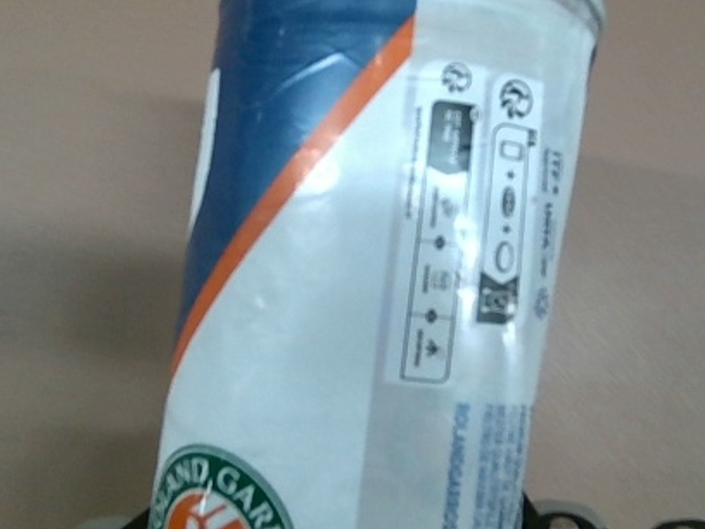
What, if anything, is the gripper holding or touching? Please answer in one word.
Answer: Unclear
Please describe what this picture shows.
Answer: The picture shows a close view of a container with a blue, orange and white design and a round green and orange logo, set against a plain brownish background.
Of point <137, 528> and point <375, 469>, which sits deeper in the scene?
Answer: point <137, 528>
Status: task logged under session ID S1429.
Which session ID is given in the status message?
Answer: The session ID given is S1429.
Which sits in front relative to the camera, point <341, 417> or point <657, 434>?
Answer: point <341, 417>
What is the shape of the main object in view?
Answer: The main object is cylindrical.
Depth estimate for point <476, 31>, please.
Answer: ~97 mm
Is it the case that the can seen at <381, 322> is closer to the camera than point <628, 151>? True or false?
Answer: true
